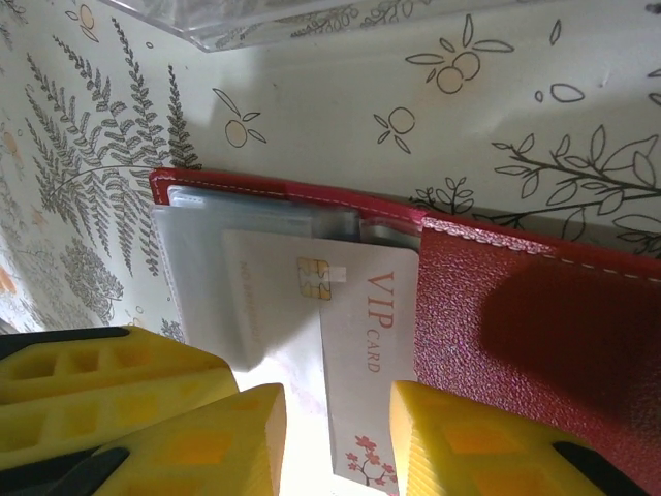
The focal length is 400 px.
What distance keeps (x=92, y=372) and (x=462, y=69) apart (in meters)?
0.118

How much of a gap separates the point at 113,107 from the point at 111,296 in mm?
116

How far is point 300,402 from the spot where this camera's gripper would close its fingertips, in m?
0.045

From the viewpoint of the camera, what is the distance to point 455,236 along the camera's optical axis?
83 millimetres

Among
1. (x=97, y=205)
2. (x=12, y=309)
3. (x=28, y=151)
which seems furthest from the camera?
(x=12, y=309)

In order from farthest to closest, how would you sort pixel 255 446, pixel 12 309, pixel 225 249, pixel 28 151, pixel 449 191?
pixel 12 309 → pixel 28 151 → pixel 225 249 → pixel 449 191 → pixel 255 446

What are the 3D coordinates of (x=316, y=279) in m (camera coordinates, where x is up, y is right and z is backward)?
(-0.008, -0.004, -0.106)

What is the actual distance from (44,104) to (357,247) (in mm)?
169

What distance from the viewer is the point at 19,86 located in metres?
0.184

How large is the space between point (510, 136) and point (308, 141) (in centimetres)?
4.8

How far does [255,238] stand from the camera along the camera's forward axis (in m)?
0.111

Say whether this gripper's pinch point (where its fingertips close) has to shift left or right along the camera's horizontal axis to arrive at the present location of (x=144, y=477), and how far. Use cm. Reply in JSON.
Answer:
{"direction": "left", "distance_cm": 2.8}

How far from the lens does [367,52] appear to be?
8.4 cm

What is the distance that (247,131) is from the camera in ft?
0.369

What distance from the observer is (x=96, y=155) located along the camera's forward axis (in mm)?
167

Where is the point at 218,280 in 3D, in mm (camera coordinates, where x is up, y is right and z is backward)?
(-10, -37, -128)

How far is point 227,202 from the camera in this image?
11.5 centimetres

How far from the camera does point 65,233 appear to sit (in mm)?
222

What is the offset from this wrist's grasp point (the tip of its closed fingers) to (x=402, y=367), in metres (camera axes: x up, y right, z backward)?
(0.005, 0.017, -0.011)

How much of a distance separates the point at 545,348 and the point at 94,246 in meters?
0.210

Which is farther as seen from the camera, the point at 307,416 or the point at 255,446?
the point at 307,416

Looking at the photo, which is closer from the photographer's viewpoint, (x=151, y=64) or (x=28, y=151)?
(x=151, y=64)

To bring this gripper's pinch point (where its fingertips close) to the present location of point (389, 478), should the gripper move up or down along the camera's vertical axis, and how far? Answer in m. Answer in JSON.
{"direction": "down", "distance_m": 0.037}

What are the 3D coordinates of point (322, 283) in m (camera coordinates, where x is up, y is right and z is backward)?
(-0.009, -0.003, -0.105)

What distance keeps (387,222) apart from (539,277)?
0.110 feet

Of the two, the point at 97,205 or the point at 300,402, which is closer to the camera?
the point at 300,402

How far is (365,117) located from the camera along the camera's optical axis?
9.0 centimetres
